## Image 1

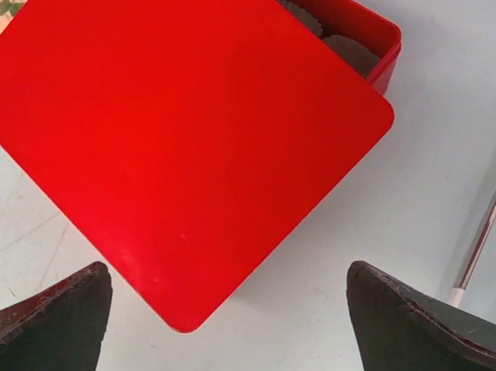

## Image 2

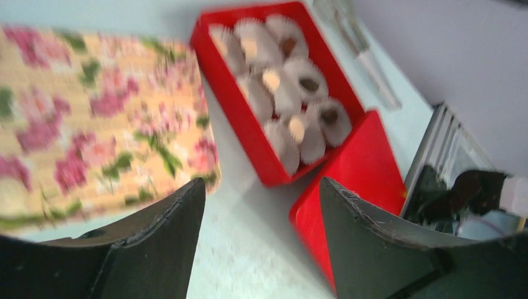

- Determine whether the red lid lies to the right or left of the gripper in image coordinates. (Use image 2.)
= right
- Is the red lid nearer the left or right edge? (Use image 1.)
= left
